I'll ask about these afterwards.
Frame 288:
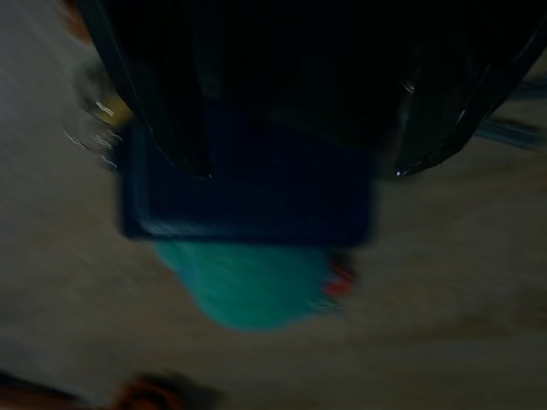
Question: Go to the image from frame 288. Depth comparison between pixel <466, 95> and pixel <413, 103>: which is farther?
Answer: Pixel <413, 103>

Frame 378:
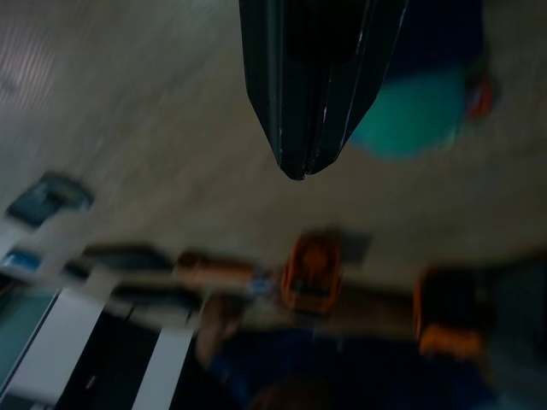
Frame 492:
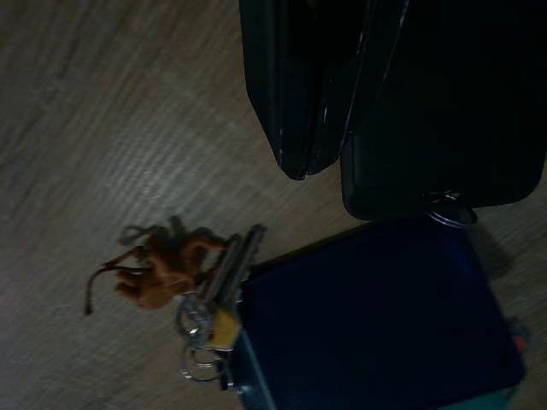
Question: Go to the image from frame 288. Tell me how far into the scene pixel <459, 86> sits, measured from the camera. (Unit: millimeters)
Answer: Roughly 71 mm

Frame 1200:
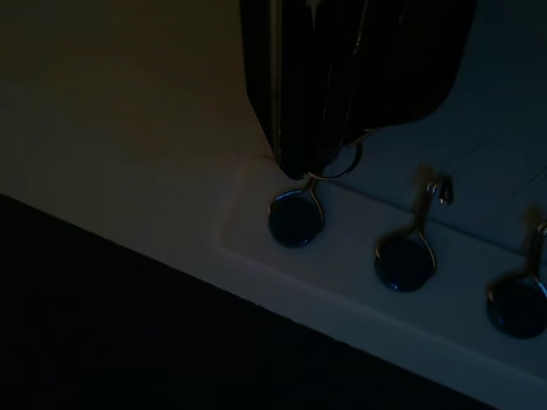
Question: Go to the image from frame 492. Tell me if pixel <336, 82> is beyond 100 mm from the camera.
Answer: No

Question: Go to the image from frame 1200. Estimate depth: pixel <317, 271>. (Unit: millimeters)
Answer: Roughly 145 mm

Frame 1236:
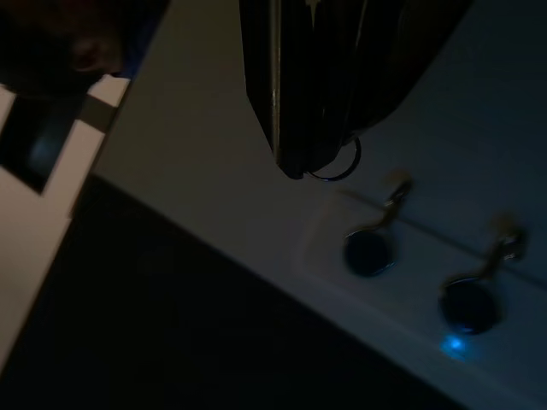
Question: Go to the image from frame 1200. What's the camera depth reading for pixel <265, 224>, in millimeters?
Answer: Roughly 146 mm

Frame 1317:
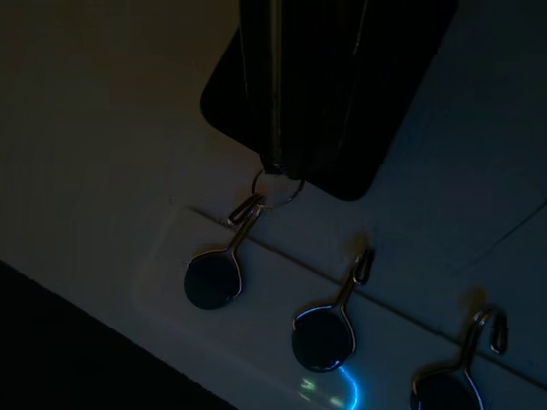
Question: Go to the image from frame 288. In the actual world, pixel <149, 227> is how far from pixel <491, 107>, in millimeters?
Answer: Roughly 120 mm

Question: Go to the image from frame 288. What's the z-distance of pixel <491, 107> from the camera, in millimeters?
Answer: Roughly 71 mm

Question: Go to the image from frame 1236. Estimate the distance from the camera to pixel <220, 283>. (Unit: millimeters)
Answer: Roughly 202 mm

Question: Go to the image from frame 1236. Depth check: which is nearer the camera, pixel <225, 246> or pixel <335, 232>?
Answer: Pixel <335, 232>

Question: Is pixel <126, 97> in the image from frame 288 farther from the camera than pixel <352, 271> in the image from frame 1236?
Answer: No

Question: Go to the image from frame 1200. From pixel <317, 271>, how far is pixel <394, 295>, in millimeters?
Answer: Roughly 33 mm

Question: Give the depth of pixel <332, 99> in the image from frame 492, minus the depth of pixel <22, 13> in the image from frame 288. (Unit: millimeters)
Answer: -82 mm

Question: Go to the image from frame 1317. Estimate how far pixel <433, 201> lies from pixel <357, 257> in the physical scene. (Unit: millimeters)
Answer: Roughly 42 mm

